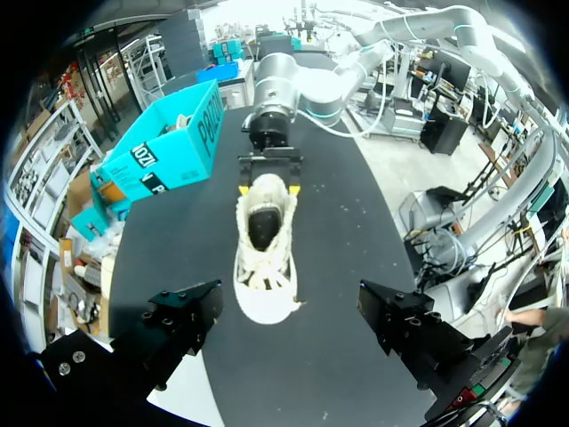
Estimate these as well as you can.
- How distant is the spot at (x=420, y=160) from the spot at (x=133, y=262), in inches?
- roughly 87.6 inches
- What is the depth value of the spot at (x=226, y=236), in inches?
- It's about 13.8 inches away.
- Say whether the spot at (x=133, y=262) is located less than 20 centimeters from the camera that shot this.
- No.
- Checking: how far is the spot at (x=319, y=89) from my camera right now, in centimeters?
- It's 36.4 centimeters away.
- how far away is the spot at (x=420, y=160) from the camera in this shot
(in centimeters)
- The depth is 153.5 centimeters.
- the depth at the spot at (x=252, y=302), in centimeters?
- I'd say 24.0 centimeters.
